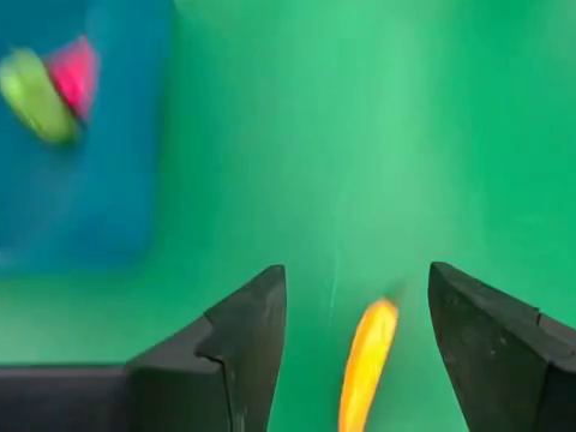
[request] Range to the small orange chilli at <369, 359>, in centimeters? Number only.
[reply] 15.9
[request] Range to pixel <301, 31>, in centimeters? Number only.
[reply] 22.1
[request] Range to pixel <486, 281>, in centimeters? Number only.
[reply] 17.4
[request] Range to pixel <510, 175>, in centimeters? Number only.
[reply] 18.7
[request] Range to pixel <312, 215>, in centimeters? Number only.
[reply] 18.9
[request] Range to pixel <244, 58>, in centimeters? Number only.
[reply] 21.7
